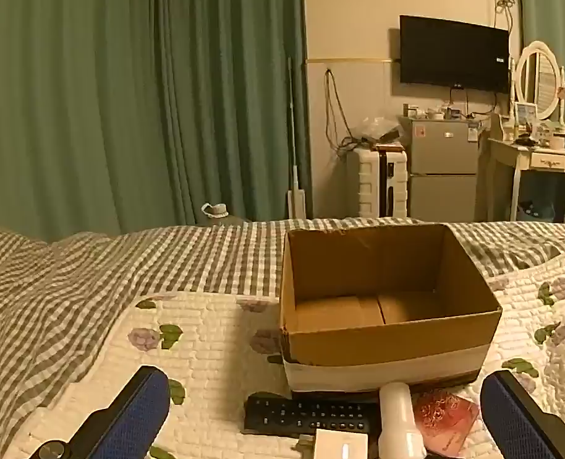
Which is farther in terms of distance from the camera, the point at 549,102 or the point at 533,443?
the point at 549,102

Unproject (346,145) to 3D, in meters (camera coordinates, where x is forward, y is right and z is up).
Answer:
(2.286, 0.386, 0.524)

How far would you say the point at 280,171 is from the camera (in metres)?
2.44

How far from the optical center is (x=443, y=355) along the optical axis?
33.5 cm

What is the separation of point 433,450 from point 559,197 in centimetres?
258.5

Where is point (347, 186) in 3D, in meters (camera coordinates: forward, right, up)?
(2.234, 0.381, 0.258)

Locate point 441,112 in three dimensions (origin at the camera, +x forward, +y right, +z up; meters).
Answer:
(1.935, 0.871, 0.676)

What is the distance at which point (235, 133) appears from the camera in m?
2.38

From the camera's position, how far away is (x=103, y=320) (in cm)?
44.5

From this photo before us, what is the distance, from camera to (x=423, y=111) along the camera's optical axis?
2.00m

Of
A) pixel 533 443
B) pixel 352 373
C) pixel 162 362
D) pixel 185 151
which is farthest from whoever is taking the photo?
pixel 185 151

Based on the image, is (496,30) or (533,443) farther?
(496,30)

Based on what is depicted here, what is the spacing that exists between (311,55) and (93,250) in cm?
189.8

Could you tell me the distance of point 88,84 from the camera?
4.625 feet

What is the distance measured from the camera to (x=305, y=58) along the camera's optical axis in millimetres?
2167

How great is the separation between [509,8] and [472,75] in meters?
0.62

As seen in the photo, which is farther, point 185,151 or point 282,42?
point 185,151

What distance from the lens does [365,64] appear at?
2.13 m

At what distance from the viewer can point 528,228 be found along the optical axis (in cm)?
68.8

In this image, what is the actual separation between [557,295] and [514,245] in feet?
0.56

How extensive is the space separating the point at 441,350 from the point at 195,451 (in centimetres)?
25.7

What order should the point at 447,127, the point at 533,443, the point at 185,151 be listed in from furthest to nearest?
the point at 185,151, the point at 447,127, the point at 533,443

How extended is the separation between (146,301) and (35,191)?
978 mm
